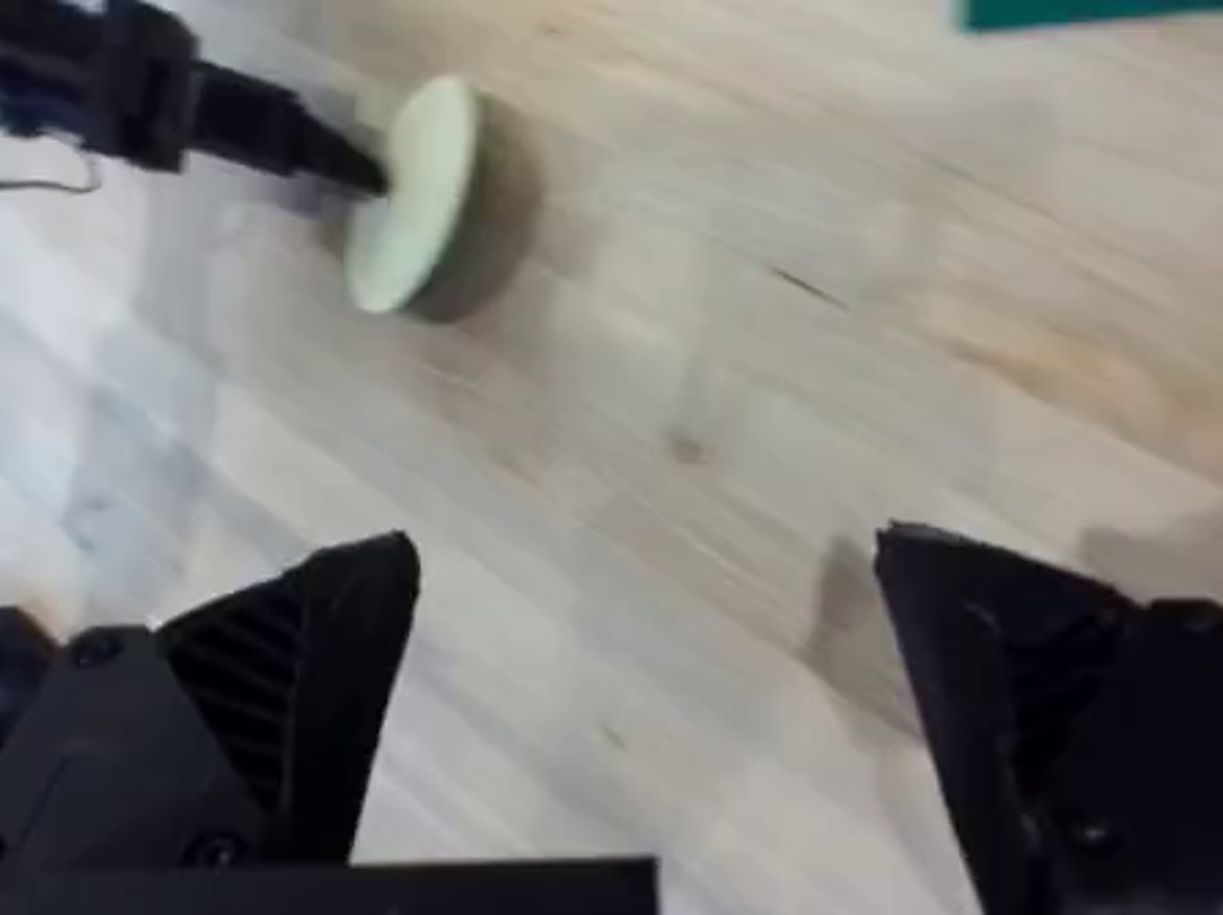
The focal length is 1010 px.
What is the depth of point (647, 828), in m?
0.43
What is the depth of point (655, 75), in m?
0.45
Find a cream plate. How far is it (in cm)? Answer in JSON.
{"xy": [410, 188], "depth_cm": 48.9}
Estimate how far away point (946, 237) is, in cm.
39.4
